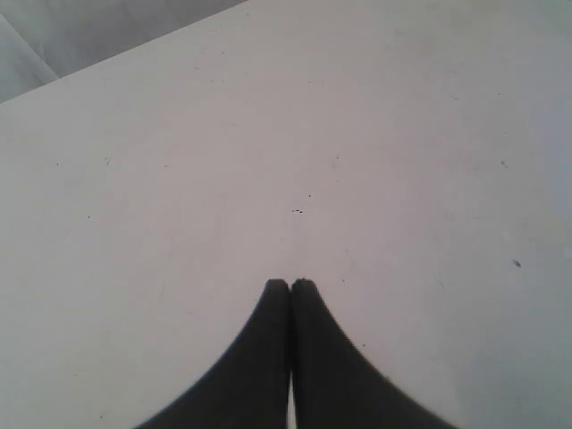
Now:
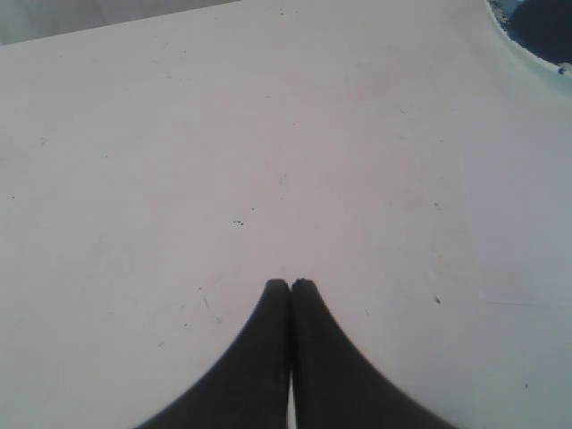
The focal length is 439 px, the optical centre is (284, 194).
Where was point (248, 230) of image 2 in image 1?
[307, 217]
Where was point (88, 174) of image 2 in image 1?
[150, 185]
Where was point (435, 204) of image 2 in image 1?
[500, 164]
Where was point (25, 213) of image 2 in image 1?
[100, 228]
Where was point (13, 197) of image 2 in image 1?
[88, 216]
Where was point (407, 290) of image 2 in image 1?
[481, 257]
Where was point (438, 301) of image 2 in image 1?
[518, 264]
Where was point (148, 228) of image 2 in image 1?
[212, 228]
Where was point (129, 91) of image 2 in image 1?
[176, 100]
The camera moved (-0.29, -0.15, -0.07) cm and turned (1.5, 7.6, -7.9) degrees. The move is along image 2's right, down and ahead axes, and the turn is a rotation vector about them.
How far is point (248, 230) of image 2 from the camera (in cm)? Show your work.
Match in image 1: (307, 217)
Lens distortion: small
With the camera's turn undone = (307, 217) rotated by (-1.5, -7.6, 7.9) degrees = (245, 228)
Disparity in x = 245 - 248 = -3 px, too small to triangulate
Depth ≈ 32.3 cm
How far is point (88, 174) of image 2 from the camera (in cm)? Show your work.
Match in image 1: (150, 185)
Lens distortion: small
With the camera's turn undone = (150, 185) rotated by (-1.5, -7.6, 7.9) degrees = (85, 173)
Disparity in x = 85 - 88 = -3 px, too small to triangulate
Depth ≈ 41.1 cm
